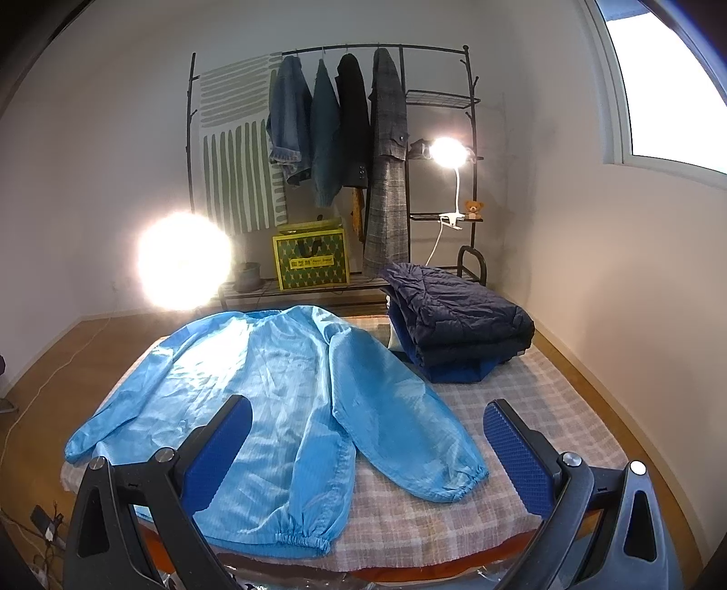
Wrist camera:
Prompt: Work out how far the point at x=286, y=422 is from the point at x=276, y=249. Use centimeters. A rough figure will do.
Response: ~94 cm

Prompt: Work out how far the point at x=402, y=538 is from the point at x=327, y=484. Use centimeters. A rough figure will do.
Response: ~13 cm

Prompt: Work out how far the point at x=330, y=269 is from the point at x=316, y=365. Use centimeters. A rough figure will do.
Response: ~73 cm

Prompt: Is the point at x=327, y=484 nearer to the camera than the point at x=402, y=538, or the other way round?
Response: Closer: the point at x=402, y=538

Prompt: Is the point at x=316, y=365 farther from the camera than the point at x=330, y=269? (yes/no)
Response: no

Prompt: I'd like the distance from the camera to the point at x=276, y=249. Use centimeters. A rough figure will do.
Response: About 123 cm.

